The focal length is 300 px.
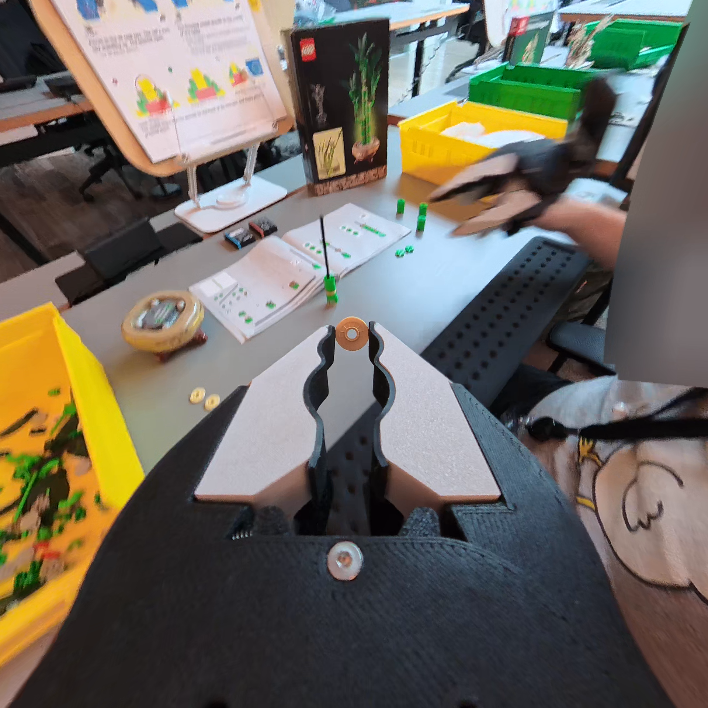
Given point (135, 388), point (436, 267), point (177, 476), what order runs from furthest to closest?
point (436, 267) > point (135, 388) > point (177, 476)

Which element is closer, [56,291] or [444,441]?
[444,441]

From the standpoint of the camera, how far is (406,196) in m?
0.671

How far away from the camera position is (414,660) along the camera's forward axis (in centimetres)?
4.0

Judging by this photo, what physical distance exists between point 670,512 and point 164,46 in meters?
0.817

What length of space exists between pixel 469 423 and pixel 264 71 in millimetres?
753

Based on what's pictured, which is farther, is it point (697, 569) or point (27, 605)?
point (27, 605)

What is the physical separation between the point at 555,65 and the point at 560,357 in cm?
126.7

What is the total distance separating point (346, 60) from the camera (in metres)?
0.544

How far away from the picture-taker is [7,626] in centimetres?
21.2

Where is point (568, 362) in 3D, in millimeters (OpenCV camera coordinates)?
(883, 36, 1224)

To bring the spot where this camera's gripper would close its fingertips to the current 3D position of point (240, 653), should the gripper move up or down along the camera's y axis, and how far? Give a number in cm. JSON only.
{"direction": "down", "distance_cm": 5.6}

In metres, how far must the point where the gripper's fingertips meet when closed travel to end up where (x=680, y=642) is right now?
0.280

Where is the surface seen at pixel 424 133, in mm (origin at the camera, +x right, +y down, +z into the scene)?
(151, -471, 634)

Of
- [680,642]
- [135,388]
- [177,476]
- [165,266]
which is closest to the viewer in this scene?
[177,476]

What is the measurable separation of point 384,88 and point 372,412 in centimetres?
66.5

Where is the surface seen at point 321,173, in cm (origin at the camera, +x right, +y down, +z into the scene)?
(-7.3, -40.0, 66.0)

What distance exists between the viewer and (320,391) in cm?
10.6

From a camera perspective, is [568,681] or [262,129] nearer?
[568,681]

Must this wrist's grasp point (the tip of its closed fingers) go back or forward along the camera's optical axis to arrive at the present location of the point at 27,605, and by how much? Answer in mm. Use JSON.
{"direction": "forward", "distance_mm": 67}

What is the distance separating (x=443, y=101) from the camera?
1023mm

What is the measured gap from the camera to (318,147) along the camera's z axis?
62.2 centimetres

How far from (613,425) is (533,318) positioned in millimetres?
186

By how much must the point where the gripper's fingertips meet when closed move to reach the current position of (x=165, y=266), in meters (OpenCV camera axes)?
(-0.350, -0.148, 0.400)

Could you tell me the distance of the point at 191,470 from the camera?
6.9 centimetres

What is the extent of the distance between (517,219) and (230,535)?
0.417m

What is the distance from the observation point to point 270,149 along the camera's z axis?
95.21 inches
